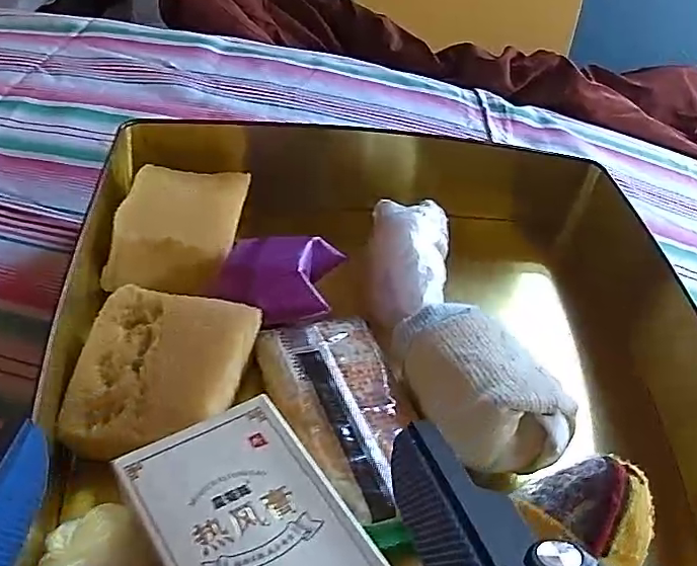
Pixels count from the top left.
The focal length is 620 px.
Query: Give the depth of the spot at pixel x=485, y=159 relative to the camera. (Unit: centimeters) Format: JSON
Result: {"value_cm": 34.3}
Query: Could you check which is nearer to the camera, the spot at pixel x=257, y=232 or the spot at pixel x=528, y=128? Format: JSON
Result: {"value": "spot at pixel x=257, y=232"}
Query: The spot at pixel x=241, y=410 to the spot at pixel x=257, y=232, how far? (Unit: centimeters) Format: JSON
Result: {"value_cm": 15.9}
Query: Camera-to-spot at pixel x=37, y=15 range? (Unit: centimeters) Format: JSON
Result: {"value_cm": 48.6}
